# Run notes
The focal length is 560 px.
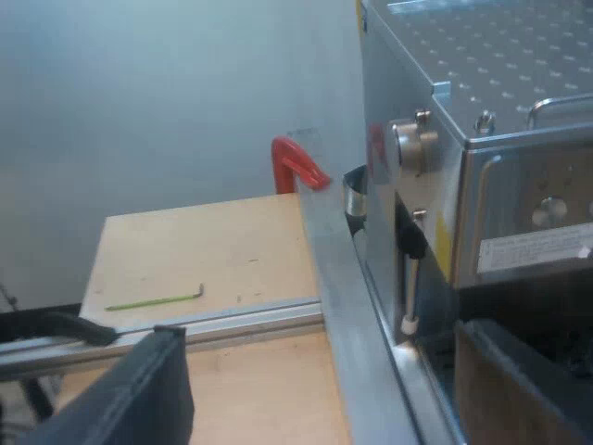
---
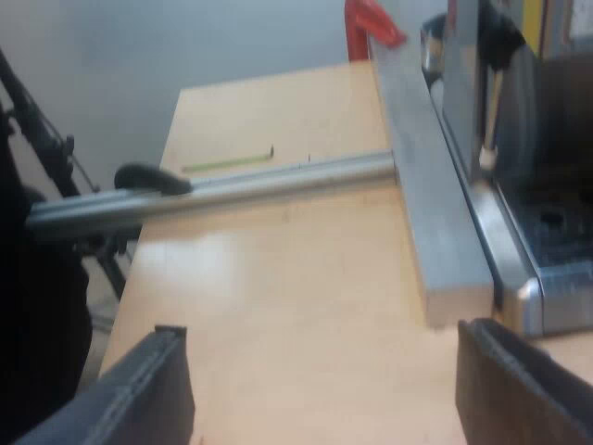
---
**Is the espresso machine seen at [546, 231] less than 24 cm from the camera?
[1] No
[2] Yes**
1

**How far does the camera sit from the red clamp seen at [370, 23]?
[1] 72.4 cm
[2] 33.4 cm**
1

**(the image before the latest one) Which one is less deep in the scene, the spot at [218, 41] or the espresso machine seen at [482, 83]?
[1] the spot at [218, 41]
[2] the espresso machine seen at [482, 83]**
2

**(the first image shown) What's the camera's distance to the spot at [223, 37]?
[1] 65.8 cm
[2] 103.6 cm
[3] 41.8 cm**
2

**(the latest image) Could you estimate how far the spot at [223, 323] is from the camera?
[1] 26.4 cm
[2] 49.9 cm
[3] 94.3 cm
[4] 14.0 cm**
2

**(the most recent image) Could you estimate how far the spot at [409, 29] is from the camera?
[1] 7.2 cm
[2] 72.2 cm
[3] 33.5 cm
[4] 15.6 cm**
2

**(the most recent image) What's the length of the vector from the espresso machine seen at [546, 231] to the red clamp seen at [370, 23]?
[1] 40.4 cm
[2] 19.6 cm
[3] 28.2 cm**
1

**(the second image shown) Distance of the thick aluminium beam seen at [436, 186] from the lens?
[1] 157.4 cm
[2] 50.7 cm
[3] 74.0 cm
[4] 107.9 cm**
2

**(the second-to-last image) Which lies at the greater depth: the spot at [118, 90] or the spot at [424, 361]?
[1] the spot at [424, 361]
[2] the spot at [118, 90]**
2

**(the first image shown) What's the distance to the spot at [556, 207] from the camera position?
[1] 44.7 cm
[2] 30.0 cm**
2

